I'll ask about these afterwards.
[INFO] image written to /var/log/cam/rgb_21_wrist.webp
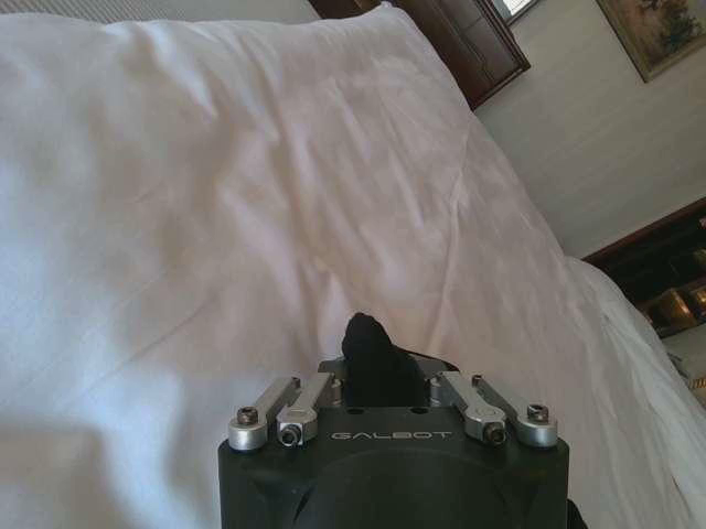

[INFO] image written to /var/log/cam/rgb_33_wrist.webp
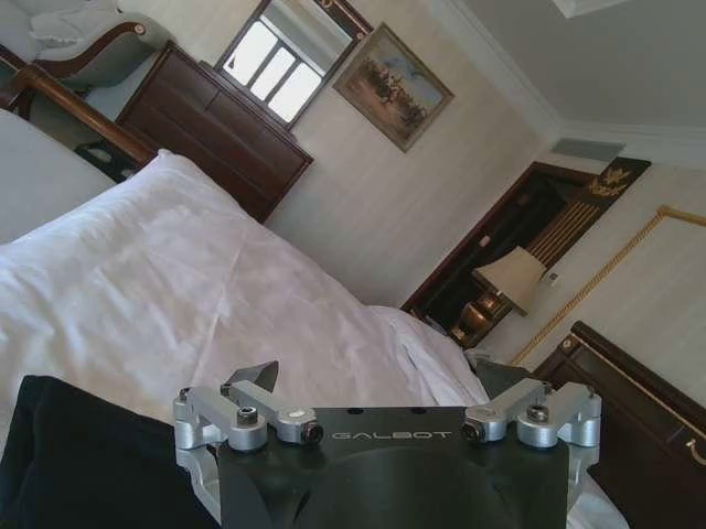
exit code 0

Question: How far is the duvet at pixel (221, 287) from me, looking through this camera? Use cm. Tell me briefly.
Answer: About 93.4 centimetres from the camera.

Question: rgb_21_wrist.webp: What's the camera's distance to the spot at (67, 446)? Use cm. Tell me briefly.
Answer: Around 12.8 centimetres.

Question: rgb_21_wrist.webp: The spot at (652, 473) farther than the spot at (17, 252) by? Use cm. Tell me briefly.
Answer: 55.2 centimetres more distance.

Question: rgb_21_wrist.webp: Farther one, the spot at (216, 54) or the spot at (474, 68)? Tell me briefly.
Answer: Probably the spot at (474, 68).

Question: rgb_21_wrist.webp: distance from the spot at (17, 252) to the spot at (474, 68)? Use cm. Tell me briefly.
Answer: roughly 281.5 centimetres

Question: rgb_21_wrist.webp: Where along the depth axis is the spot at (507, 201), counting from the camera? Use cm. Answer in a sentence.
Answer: I'd say 88.5 centimetres.

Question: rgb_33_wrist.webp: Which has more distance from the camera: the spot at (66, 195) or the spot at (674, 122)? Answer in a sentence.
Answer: It would be the spot at (674, 122).

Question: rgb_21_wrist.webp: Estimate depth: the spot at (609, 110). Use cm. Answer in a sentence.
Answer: It's 290.5 centimetres away.

